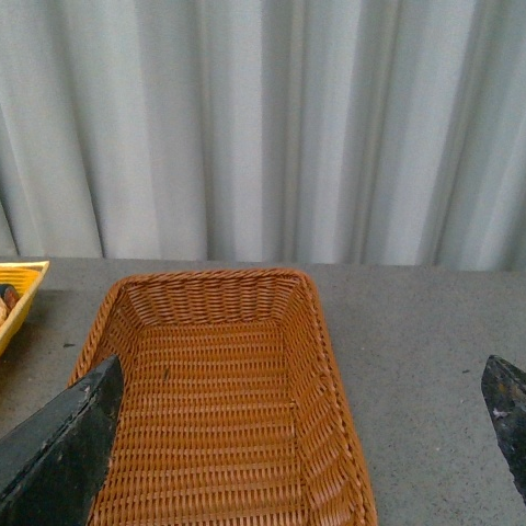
What's the distance between the gripper's fingertips and the brown basket at x=237, y=432? Round it. Tell me briefly.
Answer:
roughly 34 cm
